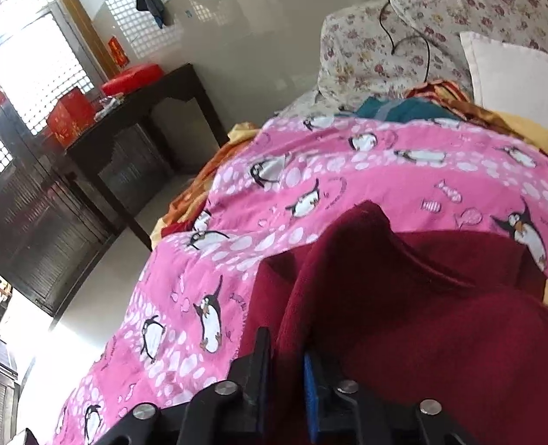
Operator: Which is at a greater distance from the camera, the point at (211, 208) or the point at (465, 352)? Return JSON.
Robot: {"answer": "point at (211, 208)"}
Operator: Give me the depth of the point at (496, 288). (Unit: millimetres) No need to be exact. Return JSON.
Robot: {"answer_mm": 100}
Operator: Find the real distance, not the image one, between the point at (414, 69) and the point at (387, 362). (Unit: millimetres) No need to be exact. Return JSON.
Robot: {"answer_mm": 634}
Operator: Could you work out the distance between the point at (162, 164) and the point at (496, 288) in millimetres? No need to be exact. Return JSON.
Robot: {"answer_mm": 2442}
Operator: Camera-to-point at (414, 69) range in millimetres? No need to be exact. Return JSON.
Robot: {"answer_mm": 481}
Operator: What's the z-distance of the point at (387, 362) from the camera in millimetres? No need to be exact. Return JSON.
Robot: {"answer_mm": 97}
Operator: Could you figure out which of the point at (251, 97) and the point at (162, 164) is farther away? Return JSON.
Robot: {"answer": "point at (162, 164)"}
